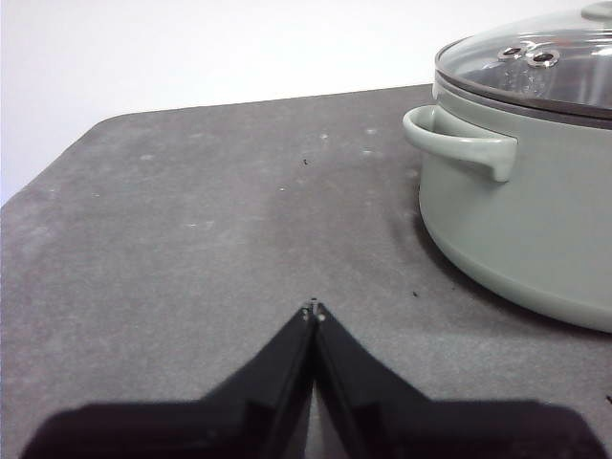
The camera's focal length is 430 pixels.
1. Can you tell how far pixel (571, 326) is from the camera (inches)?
10.7
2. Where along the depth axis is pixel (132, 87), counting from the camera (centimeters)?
74.8
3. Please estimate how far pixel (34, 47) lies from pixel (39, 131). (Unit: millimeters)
140
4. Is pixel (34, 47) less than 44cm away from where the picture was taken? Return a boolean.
false
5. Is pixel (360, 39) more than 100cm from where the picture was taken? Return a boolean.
false
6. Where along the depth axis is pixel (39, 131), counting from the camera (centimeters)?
76.2
